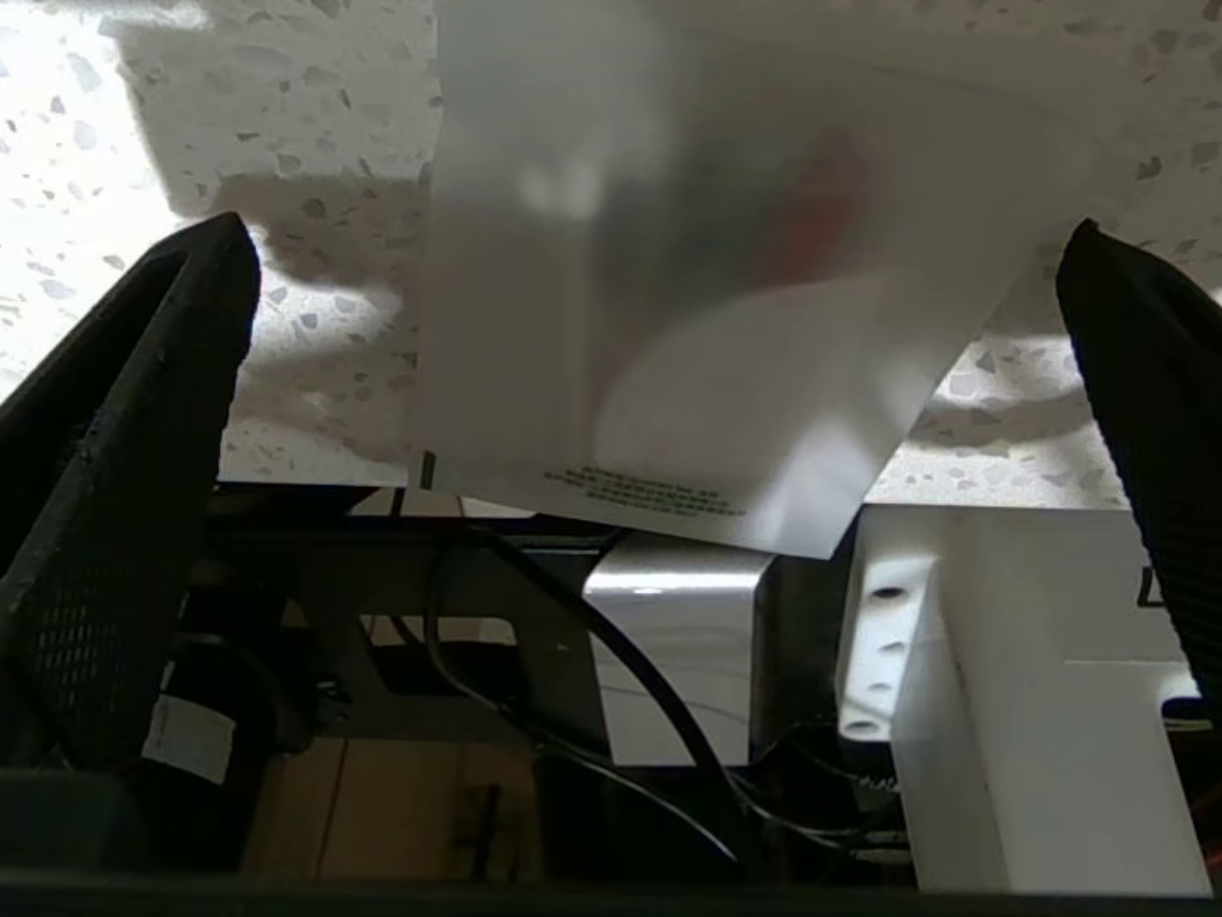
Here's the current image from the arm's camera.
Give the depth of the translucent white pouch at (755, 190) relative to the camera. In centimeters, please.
12
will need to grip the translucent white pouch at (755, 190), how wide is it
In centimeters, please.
7
